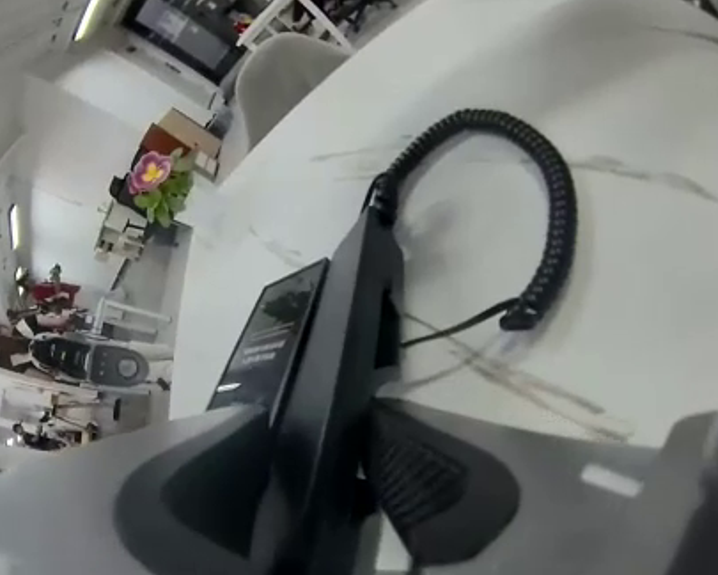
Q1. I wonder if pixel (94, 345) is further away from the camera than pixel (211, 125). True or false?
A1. False.

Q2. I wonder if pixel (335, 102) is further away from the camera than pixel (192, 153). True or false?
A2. False.

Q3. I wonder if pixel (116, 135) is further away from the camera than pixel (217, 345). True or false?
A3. True.

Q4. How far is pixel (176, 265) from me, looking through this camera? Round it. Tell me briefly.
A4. About 2.8 meters from the camera.

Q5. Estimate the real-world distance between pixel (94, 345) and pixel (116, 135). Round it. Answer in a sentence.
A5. I'd say 2.8 meters.

